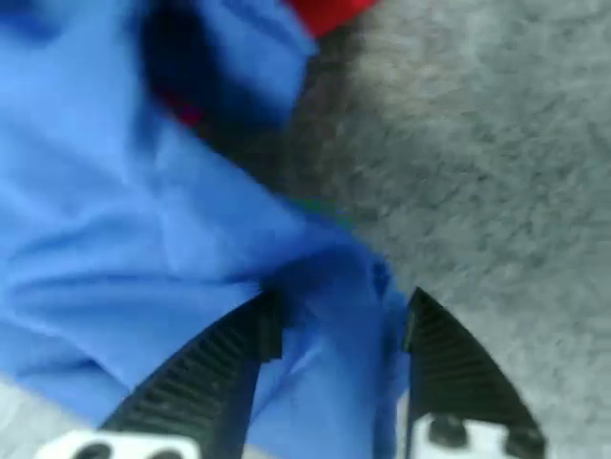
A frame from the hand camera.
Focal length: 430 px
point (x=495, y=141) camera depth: 12.7 centimeters
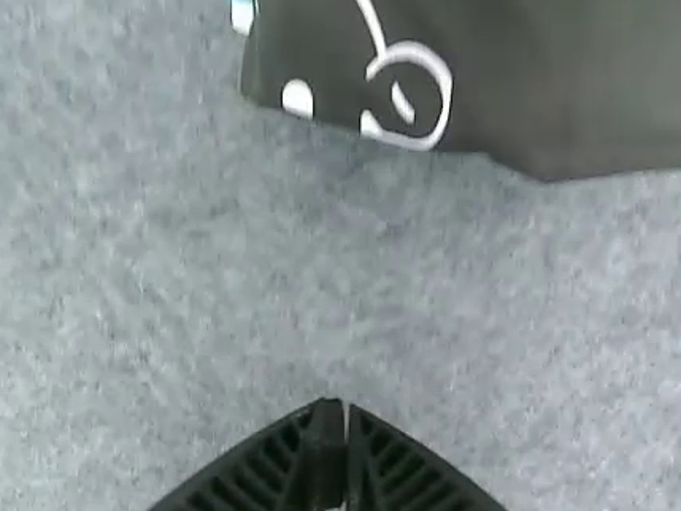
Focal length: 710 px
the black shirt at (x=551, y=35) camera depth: 19.0 centimeters
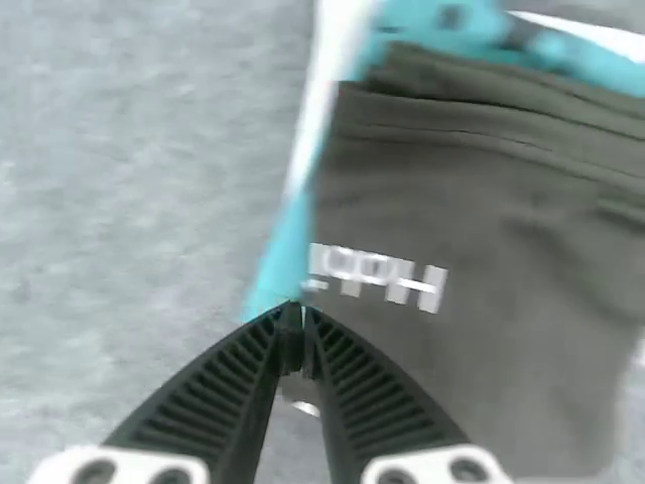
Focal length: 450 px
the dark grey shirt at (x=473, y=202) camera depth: 18.0 centimeters
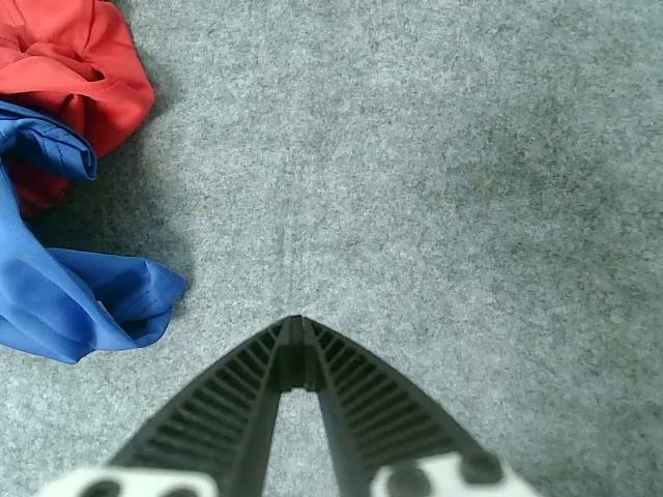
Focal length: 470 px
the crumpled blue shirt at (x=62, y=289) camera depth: 24.2 centimeters
